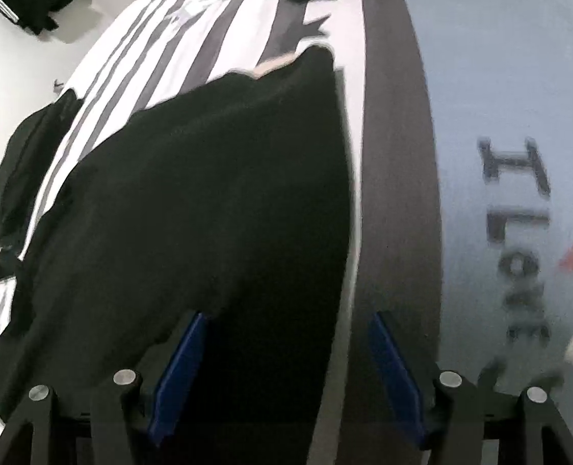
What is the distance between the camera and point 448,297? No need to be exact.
About 13 centimeters from the camera.
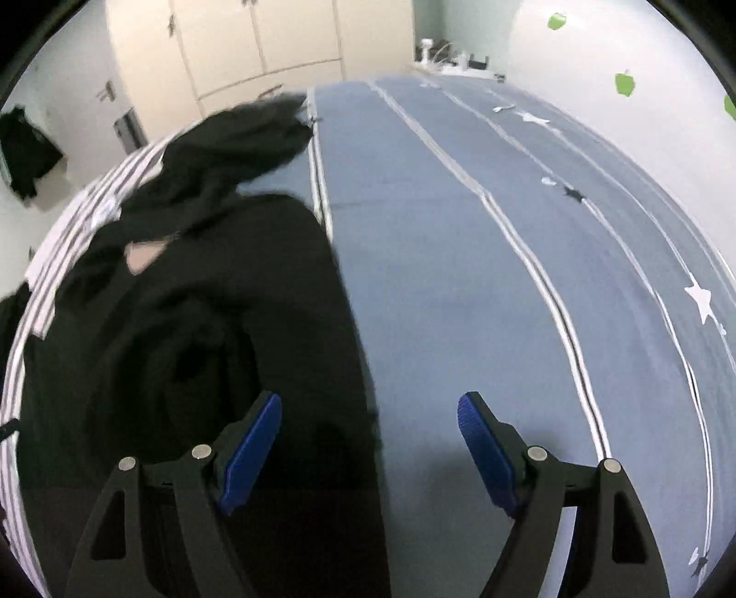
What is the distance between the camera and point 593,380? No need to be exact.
About 17 centimeters from the camera.
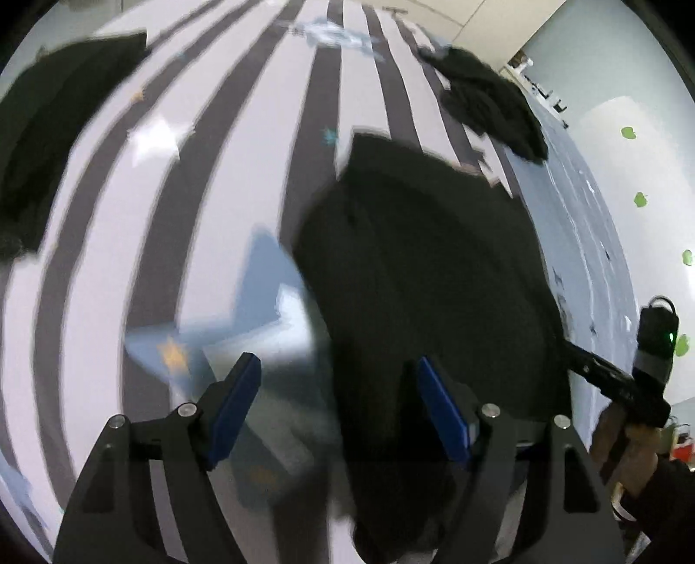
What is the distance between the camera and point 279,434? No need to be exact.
About 14 centimeters from the camera.
